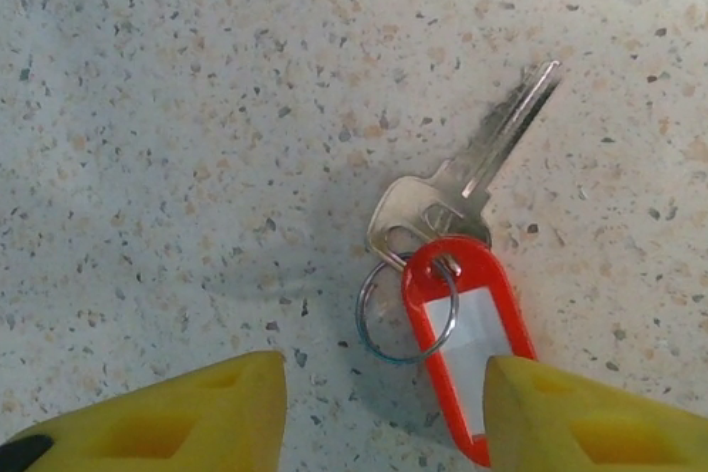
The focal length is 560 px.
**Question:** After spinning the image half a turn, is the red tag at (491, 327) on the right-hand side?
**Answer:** no

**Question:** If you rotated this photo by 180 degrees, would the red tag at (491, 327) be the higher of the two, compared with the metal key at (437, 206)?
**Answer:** yes

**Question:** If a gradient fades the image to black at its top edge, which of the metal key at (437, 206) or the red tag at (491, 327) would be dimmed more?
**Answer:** the metal key

